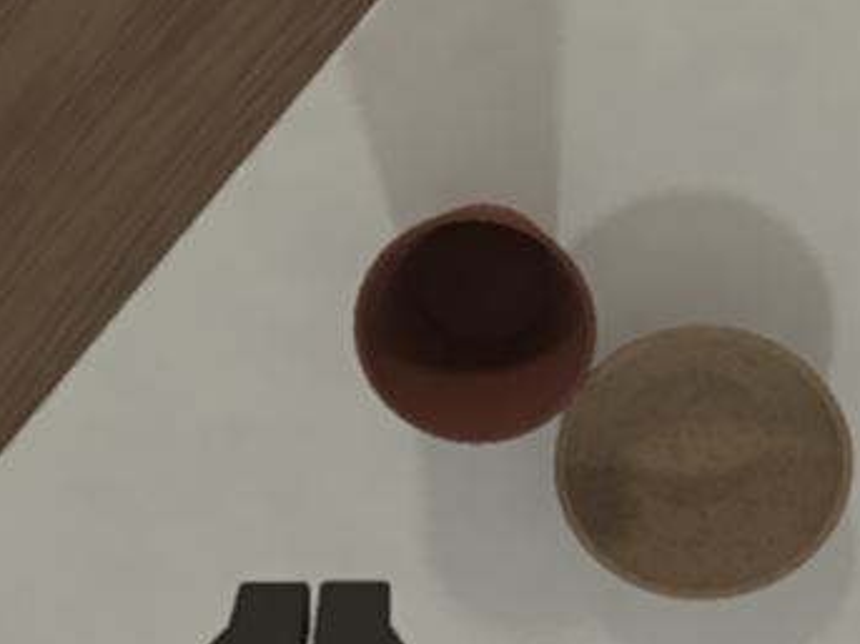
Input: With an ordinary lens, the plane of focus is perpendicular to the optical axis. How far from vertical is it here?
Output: Roughly 73 degrees.
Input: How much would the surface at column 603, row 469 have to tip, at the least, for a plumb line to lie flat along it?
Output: Roughly 55 degrees.
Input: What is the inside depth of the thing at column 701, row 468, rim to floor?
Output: Roughly 3 cm.
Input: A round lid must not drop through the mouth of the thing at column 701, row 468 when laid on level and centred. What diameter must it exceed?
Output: Roughly 11 cm.
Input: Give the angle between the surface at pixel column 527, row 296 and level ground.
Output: Roughly 1 degree.
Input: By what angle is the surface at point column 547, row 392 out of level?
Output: Roughly 80 degrees.
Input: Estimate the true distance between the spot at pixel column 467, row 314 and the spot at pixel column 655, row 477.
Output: Roughly 11 cm.
